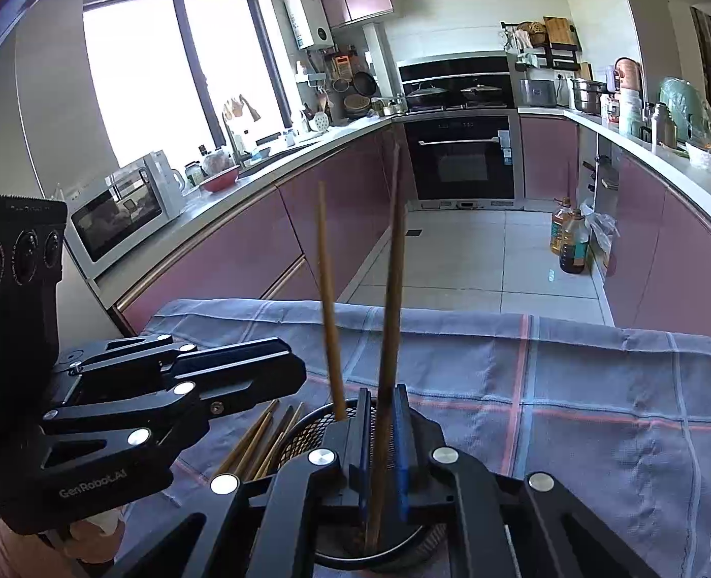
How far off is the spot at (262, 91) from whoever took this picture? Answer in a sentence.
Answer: The spot at (262, 91) is at a depth of 1829 mm.
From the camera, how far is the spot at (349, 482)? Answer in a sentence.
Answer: By my estimate, the spot at (349, 482) is 67 mm from the camera.
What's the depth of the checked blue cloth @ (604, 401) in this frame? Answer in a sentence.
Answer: From the lens, the checked blue cloth @ (604, 401) is about 176 mm away.
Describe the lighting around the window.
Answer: The window is overexposed and looks almost pure white.
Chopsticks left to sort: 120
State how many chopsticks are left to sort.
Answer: 120 chopsticks
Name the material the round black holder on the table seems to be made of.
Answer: Metal mesh
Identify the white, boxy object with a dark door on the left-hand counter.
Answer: A microwave oven
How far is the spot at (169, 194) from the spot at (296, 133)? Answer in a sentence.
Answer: The vector from the spot at (169, 194) to the spot at (296, 133) has a length of 1440 mm.
